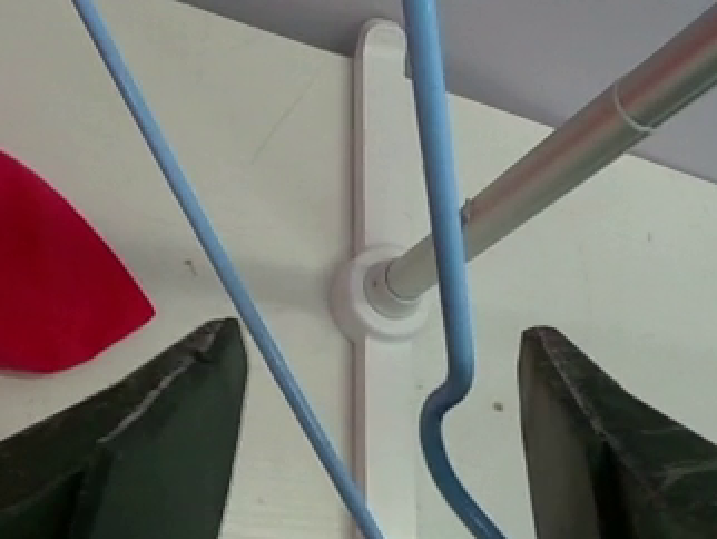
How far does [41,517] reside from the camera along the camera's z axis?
73mm

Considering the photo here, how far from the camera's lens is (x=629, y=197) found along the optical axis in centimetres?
64.8

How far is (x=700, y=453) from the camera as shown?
3.47 inches

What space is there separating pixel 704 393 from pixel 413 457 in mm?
256

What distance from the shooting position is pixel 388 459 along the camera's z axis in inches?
18.84

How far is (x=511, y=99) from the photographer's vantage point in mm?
624

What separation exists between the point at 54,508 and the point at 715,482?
59 mm

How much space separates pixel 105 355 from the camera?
45.2cm

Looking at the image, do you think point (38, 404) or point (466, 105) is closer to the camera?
point (38, 404)

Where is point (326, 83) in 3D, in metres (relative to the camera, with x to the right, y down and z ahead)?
(-0.020, -0.120, 0.563)

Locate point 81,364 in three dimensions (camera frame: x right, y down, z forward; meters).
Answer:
(-0.137, 0.047, 0.444)

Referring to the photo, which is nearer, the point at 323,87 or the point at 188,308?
the point at 188,308

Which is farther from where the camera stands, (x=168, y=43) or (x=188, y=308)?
(x=168, y=43)

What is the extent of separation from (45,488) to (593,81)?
0.576m

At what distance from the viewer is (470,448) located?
522mm

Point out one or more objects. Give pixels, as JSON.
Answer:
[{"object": "hanger", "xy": [417, 32]}]

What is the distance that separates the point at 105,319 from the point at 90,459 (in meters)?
0.376

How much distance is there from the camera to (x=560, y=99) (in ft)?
2.037
